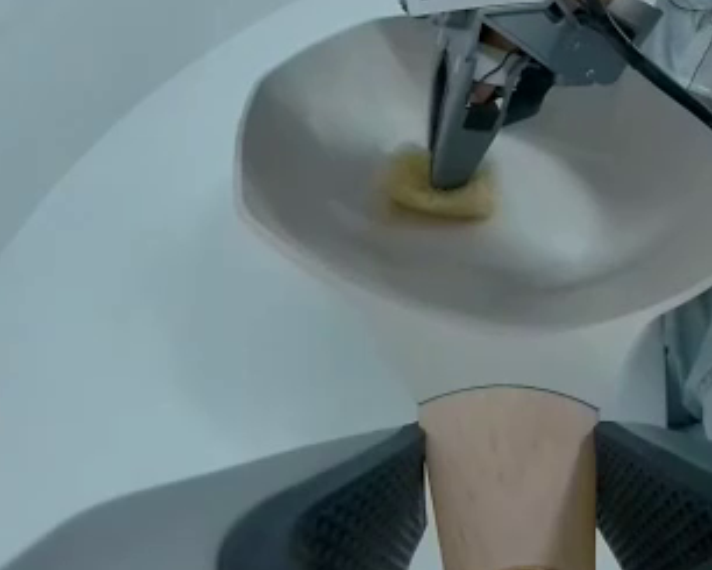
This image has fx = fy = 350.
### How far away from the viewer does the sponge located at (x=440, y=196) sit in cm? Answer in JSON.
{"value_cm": 24.0}

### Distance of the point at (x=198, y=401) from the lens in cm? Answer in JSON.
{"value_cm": 23.9}

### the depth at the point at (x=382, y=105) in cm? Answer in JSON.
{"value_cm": 29.5}

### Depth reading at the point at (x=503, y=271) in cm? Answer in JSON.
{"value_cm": 22.1}

